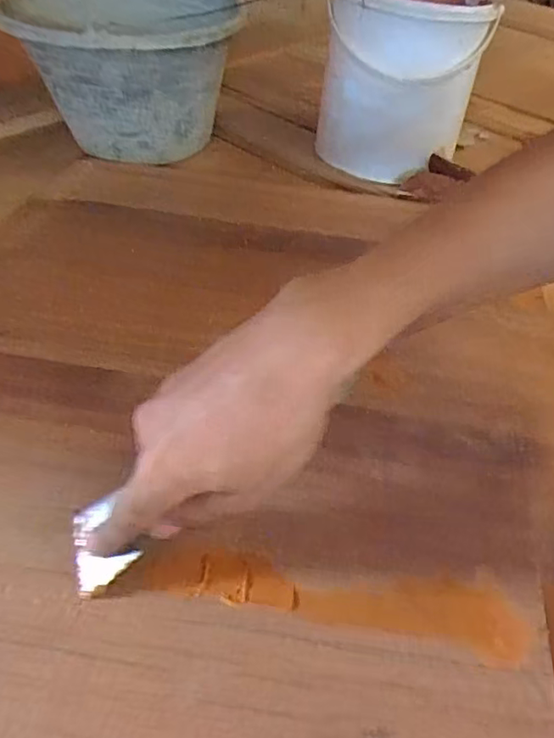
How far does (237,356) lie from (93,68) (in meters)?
0.47

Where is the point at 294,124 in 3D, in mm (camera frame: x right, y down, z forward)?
(26, -351, 791)

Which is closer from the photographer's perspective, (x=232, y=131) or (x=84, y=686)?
(x=84, y=686)

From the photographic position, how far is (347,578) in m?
0.31

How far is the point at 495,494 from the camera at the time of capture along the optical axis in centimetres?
34.9

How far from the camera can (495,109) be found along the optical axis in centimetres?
82.7

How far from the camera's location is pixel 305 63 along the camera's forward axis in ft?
3.14

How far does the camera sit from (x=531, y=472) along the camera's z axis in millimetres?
361

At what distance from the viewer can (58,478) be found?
1.177ft

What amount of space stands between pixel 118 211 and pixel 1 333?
189 mm

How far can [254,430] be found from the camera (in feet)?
0.78

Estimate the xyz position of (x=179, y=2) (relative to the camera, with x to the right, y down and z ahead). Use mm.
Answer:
(-120, -454, 683)

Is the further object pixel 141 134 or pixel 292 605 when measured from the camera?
pixel 141 134

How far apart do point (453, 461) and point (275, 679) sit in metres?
0.17

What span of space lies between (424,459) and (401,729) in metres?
0.15

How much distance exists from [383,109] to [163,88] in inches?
9.38

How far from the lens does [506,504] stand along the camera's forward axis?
34.5 centimetres

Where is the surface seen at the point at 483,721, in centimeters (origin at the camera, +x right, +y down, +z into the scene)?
(9.4, 15.9, 26.1)

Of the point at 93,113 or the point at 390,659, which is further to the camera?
the point at 93,113

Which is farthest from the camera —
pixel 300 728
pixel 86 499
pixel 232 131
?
pixel 232 131

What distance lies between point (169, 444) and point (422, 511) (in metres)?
0.17

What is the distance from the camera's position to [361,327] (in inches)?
9.07

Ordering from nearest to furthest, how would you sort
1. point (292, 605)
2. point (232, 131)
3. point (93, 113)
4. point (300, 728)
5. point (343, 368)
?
point (343, 368)
point (300, 728)
point (292, 605)
point (93, 113)
point (232, 131)
